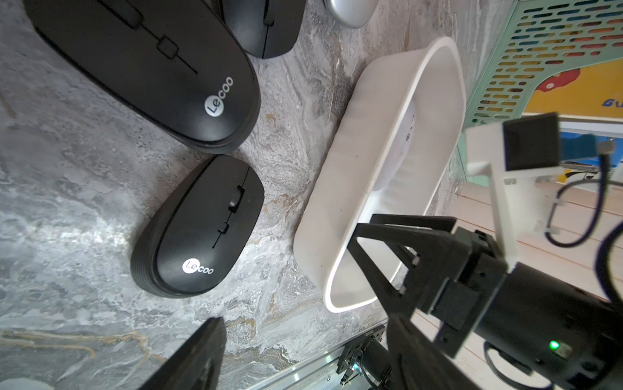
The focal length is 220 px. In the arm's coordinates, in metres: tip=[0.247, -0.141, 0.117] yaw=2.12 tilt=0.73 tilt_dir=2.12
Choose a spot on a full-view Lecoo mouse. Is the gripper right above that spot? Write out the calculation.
Full-view Lecoo mouse: at (191, 242)
Spot straight below the gripper: (230, 240)
Gap right in the image ~ -0.022 m
Gap up in the image ~ 0.010 m
Image right, in the arm's axes = (cos(yaw), sin(yaw)) = (cos(2.12), sin(2.12)) = (-0.522, 0.853)
Image up, in the arm's axes = (-sin(yaw), cos(yaw)) = (-0.853, -0.522)
Move = gap right * image right + gap up * image up = -0.022 * (-0.522, 0.853) + 0.010 * (-0.853, -0.522) = (0.003, -0.024) m
New position = tip + move = (0.247, -0.141) + (0.003, -0.024) = (0.250, -0.165) m
Distance to move = sqrt(0.003**2 + (-0.024)**2) = 0.024 m
Lined up (within 0.02 m)? 0.024 >= 0.02, so no
